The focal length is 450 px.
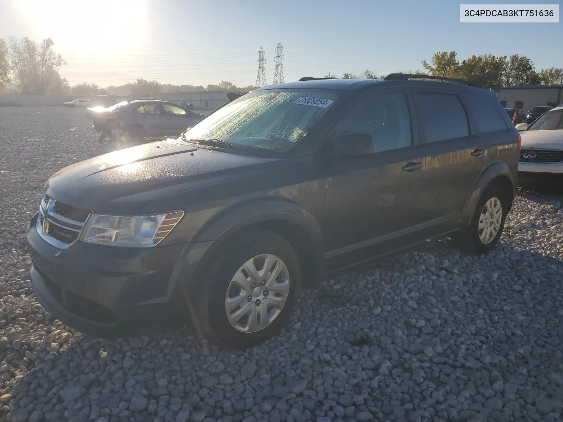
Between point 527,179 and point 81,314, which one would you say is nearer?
point 81,314

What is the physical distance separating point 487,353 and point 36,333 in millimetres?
3278

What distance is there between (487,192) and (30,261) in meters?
4.89

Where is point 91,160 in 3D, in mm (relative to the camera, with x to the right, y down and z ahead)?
(-1554, -412, 3697)

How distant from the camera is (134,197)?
2727mm

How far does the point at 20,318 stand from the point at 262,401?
7.08ft

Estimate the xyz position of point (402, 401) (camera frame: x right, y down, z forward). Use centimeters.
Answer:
(72, 114, 270)

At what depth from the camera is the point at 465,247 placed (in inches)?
195

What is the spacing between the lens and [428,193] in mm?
4137

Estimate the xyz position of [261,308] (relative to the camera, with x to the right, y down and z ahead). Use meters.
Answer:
(-0.14, 0.67, 3.12)

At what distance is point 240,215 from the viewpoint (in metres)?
2.89

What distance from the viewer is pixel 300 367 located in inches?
119

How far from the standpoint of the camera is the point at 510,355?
316cm

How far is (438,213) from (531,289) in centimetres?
112

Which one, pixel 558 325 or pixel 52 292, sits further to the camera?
pixel 558 325

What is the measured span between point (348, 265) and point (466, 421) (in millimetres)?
1433

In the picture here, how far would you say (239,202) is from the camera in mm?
2926

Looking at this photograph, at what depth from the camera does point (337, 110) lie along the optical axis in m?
3.56

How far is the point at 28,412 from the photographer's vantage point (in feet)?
8.43

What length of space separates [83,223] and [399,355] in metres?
2.28

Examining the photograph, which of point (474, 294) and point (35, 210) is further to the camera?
point (35, 210)

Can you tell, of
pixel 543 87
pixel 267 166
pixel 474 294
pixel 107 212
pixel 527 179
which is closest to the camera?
pixel 107 212

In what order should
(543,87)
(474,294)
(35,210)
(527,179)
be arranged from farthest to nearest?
(543,87)
(527,179)
(35,210)
(474,294)
